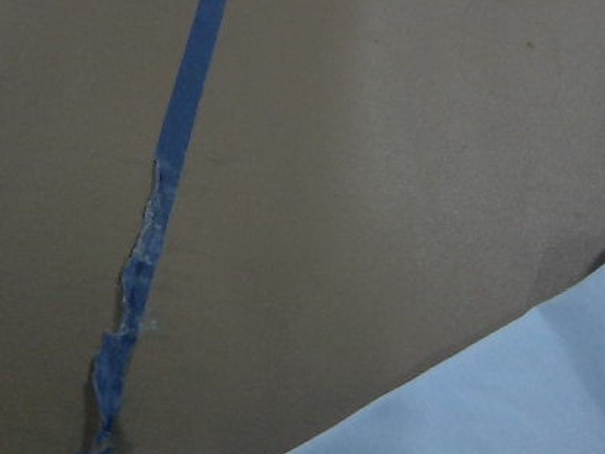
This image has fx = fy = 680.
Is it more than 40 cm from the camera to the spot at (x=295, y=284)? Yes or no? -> No.
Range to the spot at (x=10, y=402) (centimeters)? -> 18.1 cm.
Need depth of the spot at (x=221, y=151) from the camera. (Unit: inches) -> 8.8 in.
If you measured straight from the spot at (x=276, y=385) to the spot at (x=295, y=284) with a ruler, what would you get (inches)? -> 1.2 in.
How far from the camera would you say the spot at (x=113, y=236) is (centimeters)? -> 20.5 cm.
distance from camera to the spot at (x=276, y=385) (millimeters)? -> 195 mm.
